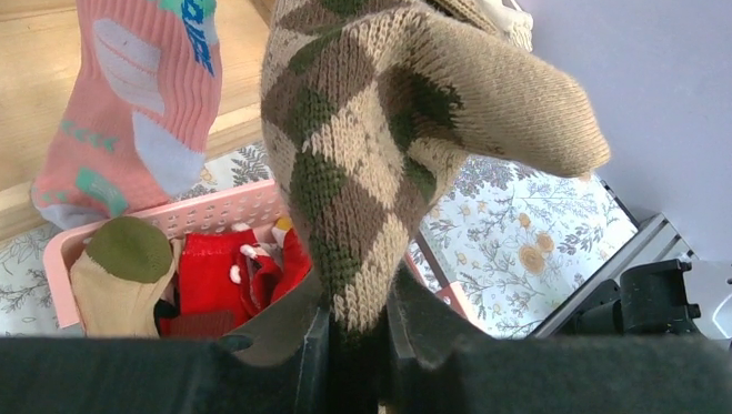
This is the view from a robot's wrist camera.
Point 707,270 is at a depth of 443 mm.
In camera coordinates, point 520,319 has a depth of 554 mm.
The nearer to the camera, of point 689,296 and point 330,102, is point 330,102.
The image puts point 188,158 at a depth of 297 mm.
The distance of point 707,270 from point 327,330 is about 484 mm.
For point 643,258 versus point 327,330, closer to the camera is point 327,330.
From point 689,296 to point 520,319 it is 173 mm.
